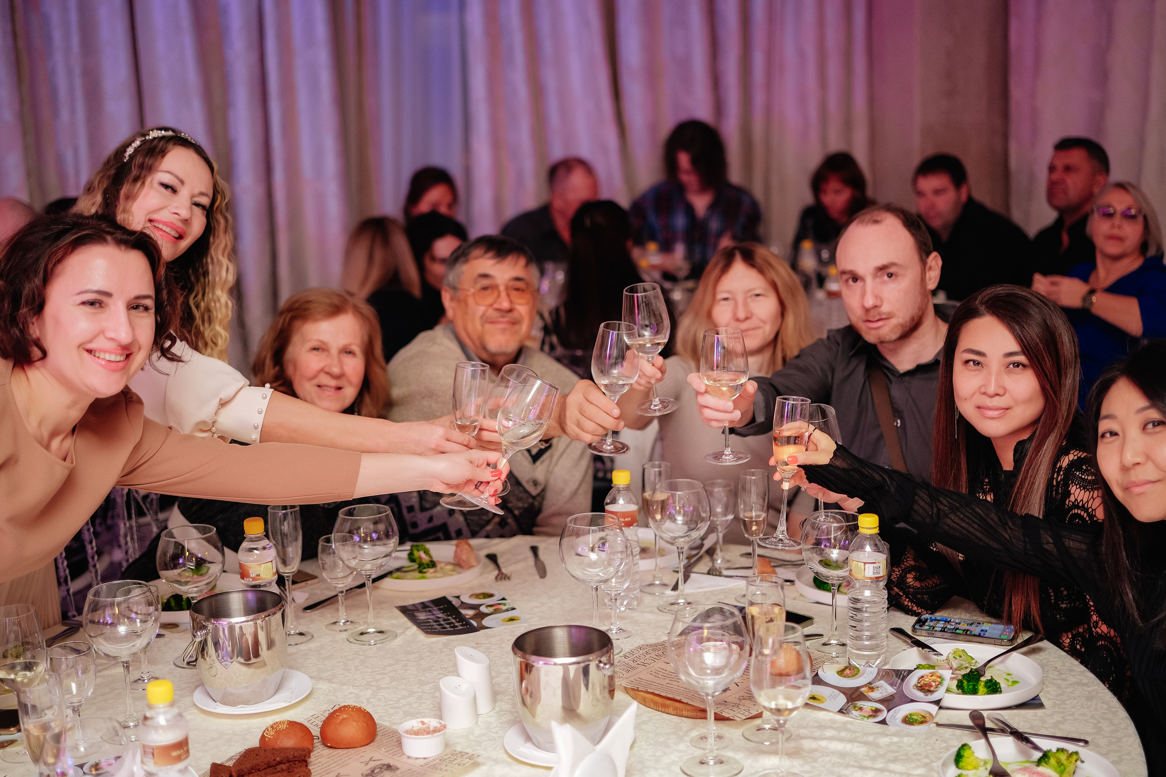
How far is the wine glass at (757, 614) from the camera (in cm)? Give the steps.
Edge pixels: (766, 574), (763, 744)
Physical size ≈ 23.1 cm
Size in pixels = √((766 − 763)² + (744 − 574)²) = 170 px
Focal length ≈ 1620 px
Depth = focal length × physical size ÷ size in pixels = 1620 × 23.1 ÷ 170 = 220.1 cm
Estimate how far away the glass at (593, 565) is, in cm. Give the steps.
Edge pixels: (579, 514), (598, 627)
Physical size ≈ 17.9 cm
Size in pixels = √((598 − 579)² + (627 − 514)²) = 115 px
Depth = focal length × physical size ÷ size in pixels = 1620 × 17.9 ÷ 115 = 252.2 cm
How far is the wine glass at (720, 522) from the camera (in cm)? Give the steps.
Edge pixels: (715, 479), (722, 575)
Physical size ≈ 17.6 cm
Size in pixels = √((722 − 715)² + (575 − 479)²) = 96 px
Depth = focal length × physical size ÷ size in pixels = 1620 × 17.6 ÷ 96 = 297.0 cm
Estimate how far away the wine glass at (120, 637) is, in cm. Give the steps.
Edge pixels: (147, 585), (128, 739)
Physical size ≈ 21.8 cm
Size in pixels = √((147 − 128)² + (739 − 585)²) = 155 px
Depth = focal length × physical size ÷ size in pixels = 1620 × 21.8 ÷ 155 = 227.8 cm
